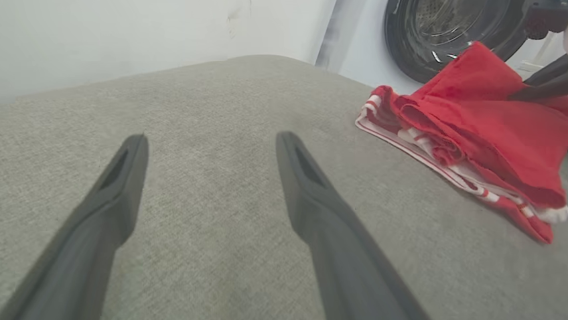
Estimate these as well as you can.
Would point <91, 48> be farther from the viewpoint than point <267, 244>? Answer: Yes
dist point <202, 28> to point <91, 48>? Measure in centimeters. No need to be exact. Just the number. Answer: 25
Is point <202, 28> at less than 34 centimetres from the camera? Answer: No
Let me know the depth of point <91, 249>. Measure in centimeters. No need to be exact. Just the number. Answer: 7
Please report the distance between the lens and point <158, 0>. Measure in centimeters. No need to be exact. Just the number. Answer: 53
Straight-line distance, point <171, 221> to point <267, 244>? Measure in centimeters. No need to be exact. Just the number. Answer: 6
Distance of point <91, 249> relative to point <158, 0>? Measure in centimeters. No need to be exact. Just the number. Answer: 59
